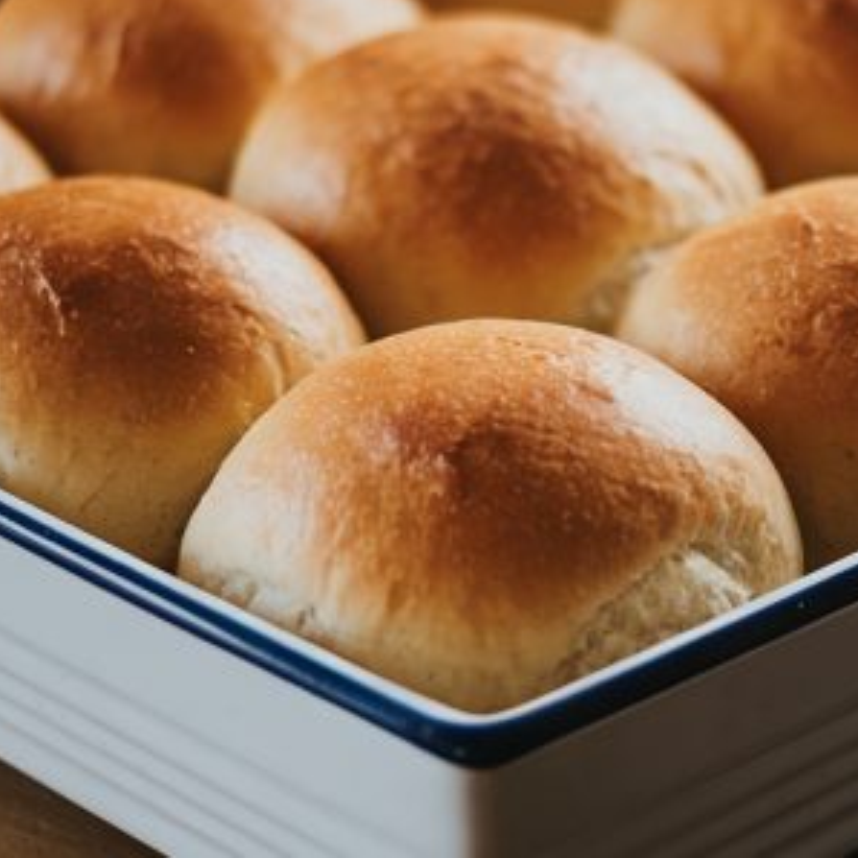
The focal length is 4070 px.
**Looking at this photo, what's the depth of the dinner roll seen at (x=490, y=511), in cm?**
Around 49.4 cm

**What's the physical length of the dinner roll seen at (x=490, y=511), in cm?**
Around 7.3 cm

